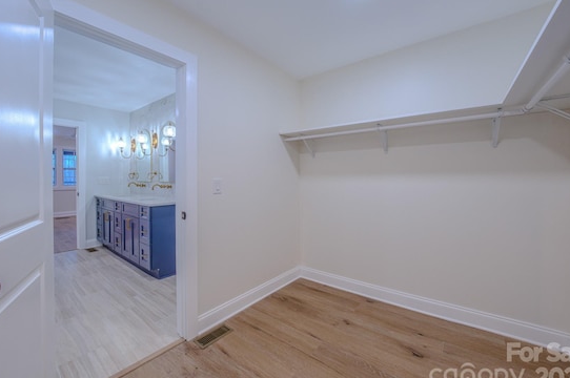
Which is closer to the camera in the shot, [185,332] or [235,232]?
[185,332]

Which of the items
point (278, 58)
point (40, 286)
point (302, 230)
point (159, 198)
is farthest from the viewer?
point (159, 198)

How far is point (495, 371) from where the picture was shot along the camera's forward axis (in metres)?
1.60

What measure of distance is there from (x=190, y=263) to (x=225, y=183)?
0.69 meters

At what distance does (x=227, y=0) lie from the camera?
1.66 m

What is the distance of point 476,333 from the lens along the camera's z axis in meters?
1.95

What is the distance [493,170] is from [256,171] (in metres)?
1.96

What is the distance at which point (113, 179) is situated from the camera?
14.9 ft

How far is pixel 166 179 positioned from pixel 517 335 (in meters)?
4.29

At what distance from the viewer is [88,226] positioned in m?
4.16

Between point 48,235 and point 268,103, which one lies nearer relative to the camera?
point 48,235

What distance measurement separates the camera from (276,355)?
5.58ft

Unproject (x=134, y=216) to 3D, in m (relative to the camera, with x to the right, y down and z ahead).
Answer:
(-2.01, 0.36, 3.19)

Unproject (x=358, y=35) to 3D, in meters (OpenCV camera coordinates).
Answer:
(0.62, -1.33, 2.07)

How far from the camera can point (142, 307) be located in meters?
2.29

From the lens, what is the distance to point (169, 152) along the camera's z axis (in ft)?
12.1

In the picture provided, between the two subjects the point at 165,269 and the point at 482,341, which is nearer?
the point at 482,341

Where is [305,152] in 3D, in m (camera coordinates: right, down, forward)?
(0.24, -0.44, 2.92)

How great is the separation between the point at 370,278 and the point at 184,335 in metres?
1.75

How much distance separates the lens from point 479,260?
2018 millimetres

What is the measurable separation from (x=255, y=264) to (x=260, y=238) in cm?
24

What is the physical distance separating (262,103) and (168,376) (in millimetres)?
2271

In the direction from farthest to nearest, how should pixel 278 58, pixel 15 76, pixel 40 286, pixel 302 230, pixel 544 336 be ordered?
pixel 302 230 > pixel 278 58 > pixel 544 336 > pixel 40 286 > pixel 15 76
